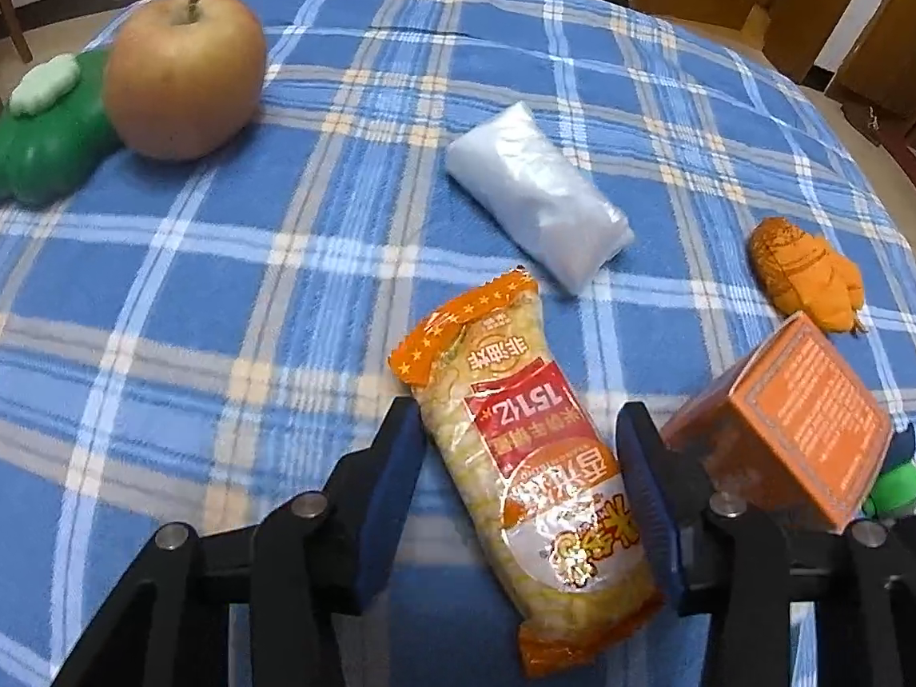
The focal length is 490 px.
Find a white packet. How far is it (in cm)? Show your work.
Position in the image: (511, 169)
Edges: (504, 228), (571, 165)
Apparent size = √((571 - 504)² + (228 - 165)²) = 92 px
Real size ≈ 3.1 cm
Distance = focal length × real size / apparent size = 490 × 3.1 / 92 = 16.5 cm
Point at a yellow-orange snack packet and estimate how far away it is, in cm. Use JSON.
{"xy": [533, 473], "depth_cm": 10.6}
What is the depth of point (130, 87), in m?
0.117
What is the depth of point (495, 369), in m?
0.121
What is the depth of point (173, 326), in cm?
12.1
